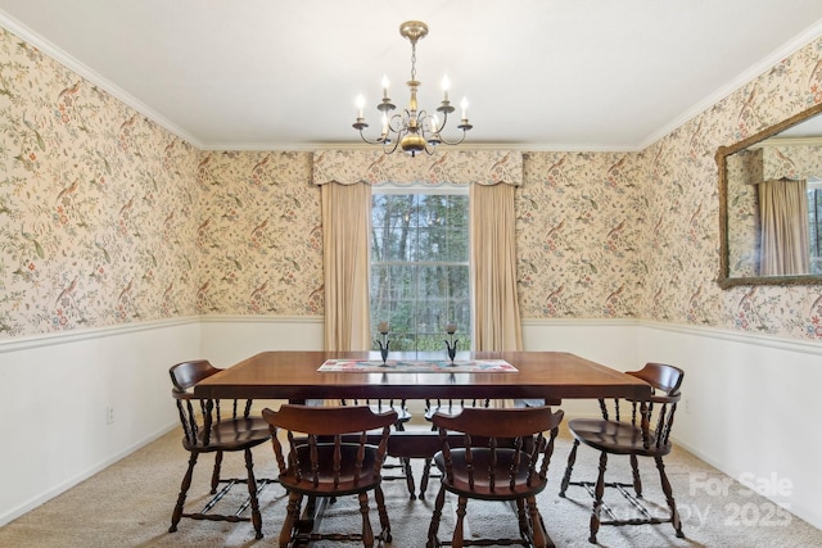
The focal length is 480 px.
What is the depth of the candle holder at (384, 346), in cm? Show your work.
Edge pixels: (383, 321), (383, 365)
Real size: about 25.5 cm
Size in pixels = 365 - 321 = 44 px
Depth = focal length * real size / size in pixels = 480 * 25.5 / 44 = 278.2 cm
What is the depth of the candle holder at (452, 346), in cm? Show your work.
Edge pixels: (451, 323), (451, 364)
Real size: about 23.6 cm
Size in pixels = 364 - 323 = 41 px
Depth = focal length * real size / size in pixels = 480 * 23.6 / 41 = 276.3 cm
